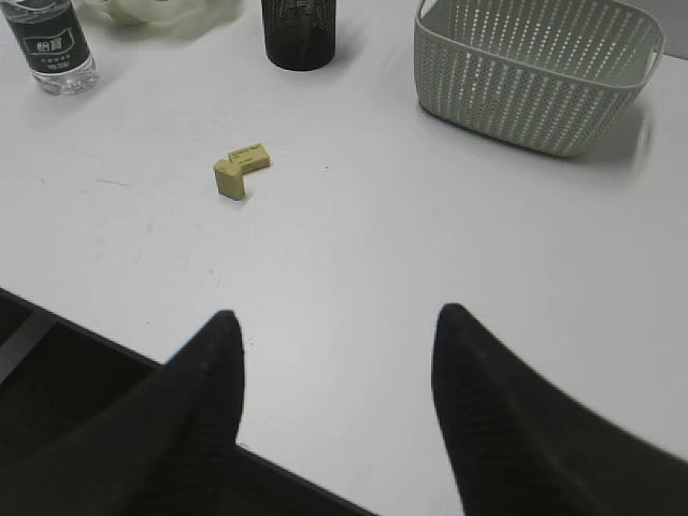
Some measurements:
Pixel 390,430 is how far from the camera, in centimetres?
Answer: about 33.5 cm
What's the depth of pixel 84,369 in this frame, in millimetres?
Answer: about 1105 mm
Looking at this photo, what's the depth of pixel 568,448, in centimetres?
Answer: about 6.8 cm
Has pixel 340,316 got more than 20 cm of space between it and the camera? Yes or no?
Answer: yes
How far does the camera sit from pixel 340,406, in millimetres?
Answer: about 343 mm
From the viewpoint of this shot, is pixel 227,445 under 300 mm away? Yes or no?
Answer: yes
